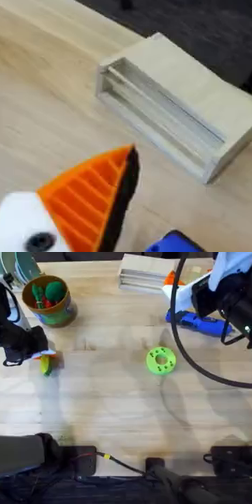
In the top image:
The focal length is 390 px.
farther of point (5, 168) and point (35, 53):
point (35, 53)
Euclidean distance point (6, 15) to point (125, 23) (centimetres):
151.6
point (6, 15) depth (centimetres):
59.1
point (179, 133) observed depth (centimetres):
46.9
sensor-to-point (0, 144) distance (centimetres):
45.6
